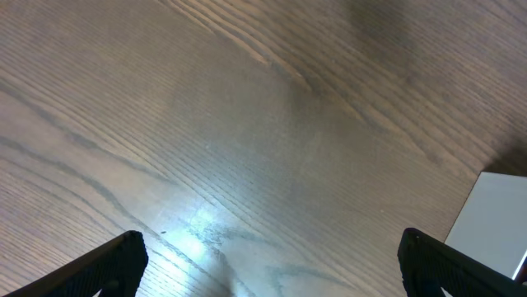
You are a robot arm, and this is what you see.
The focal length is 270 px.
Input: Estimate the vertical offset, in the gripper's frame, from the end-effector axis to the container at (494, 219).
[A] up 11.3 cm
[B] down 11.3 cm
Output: B
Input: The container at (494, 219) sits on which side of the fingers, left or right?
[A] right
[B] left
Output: A
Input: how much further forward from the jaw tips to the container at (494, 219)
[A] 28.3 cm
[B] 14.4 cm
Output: B
